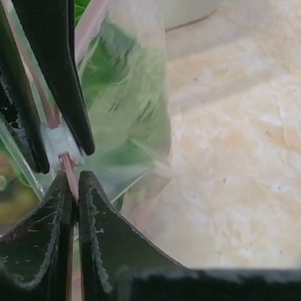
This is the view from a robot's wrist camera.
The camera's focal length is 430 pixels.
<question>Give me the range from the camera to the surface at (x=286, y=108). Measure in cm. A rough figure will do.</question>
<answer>52</answer>
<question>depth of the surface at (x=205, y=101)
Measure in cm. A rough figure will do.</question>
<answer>50</answer>
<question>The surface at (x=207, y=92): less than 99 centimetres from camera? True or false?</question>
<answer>true</answer>
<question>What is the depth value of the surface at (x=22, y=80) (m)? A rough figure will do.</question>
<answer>0.10</answer>
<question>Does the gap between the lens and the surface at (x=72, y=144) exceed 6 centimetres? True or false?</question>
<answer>true</answer>
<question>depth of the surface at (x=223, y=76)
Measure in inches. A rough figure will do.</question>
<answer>21</answer>
